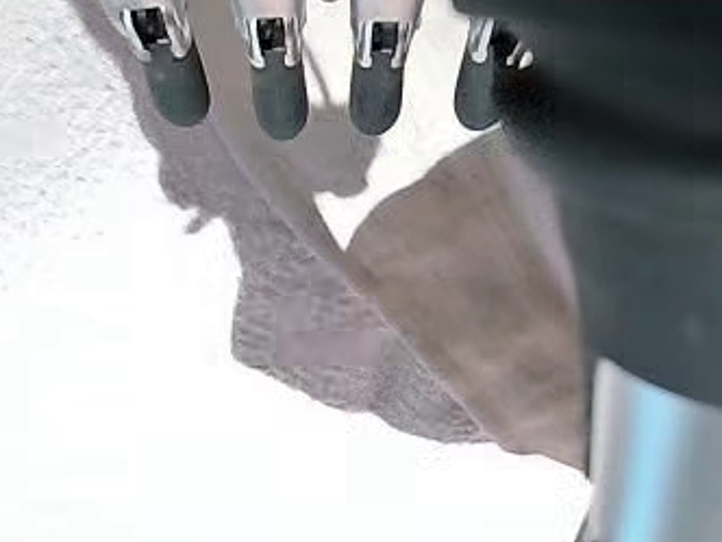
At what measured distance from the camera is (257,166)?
0.29 m

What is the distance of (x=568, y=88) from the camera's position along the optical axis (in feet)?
0.21

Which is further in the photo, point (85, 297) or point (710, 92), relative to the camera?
point (85, 297)

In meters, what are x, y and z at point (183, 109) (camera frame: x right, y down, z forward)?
(-0.054, -0.049, 0.204)

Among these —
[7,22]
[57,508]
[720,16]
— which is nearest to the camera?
[720,16]

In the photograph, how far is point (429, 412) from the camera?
415 millimetres

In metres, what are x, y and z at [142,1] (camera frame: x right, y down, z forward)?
(-0.049, -0.061, 0.152)

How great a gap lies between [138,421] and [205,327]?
0.09 metres

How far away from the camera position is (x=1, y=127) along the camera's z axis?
0.906 ft

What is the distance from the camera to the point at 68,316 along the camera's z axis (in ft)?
1.11

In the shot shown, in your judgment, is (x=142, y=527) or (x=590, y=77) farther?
(x=142, y=527)

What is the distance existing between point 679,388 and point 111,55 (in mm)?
250

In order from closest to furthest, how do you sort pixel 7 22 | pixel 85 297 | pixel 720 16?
pixel 720 16
pixel 7 22
pixel 85 297

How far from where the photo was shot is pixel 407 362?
38.4 cm

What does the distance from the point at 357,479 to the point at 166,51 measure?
35.0 centimetres

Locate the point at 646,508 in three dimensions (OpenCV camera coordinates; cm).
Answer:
(3.5, 2.9, 8.6)

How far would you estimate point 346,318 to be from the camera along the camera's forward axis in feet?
1.18

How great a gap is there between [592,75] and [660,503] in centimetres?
5.2

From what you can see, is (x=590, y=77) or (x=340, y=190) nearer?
(x=590, y=77)

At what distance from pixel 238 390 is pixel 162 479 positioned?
107mm

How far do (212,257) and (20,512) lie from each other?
29.0 centimetres

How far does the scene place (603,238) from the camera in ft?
0.23

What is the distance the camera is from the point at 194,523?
1.590 ft
